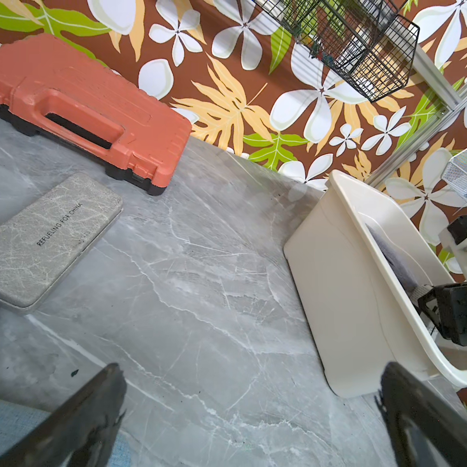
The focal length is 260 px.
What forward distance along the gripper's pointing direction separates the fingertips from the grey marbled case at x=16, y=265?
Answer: 13.8 centimeters
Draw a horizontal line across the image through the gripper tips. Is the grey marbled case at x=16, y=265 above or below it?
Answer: Above
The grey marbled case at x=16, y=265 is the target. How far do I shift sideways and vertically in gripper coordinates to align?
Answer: Left 21.6 centimeters, down 4.7 centimeters
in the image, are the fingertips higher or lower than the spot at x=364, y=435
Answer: Higher
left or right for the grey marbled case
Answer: Left
